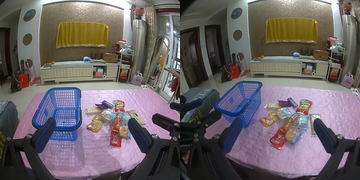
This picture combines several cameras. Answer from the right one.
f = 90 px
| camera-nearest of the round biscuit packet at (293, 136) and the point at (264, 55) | round biscuit packet at (293, 136) |
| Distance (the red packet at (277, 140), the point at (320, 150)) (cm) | 19 |
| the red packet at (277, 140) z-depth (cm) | 30 |
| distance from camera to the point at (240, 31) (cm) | 177 |
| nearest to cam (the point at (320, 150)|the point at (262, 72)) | point at (320, 150) |
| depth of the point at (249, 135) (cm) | 35 |
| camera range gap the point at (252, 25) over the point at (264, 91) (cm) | 102 |
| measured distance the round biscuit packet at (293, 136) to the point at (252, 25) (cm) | 232 |
